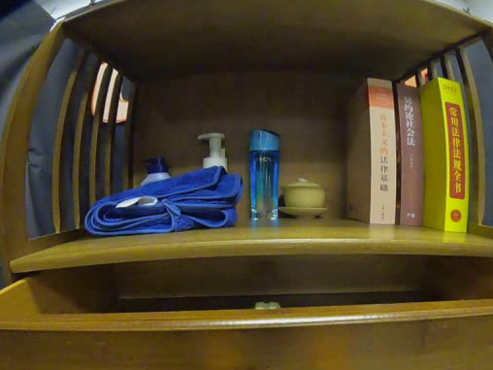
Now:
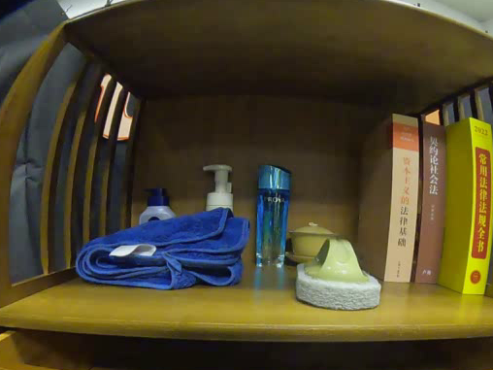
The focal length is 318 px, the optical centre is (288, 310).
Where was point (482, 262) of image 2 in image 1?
[461, 202]
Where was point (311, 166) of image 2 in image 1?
[298, 130]
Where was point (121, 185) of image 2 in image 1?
[123, 161]
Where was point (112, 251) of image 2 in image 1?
[117, 204]
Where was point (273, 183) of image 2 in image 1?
[263, 145]
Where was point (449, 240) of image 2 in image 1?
[429, 184]
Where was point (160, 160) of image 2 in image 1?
[157, 134]
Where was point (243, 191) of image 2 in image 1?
[236, 155]
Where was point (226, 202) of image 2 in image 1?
[220, 164]
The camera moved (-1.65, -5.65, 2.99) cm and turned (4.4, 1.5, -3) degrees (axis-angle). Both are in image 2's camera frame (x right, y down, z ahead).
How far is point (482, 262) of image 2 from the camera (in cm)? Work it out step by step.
Match in image 1: (461, 202)
Lens distortion: too large to triangulate
Estimated depth ~ 35.7 cm
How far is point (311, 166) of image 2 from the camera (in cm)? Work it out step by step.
Match in image 1: (298, 130)
Lens distortion: too large to triangulate
Estimated depth ~ 51.8 cm
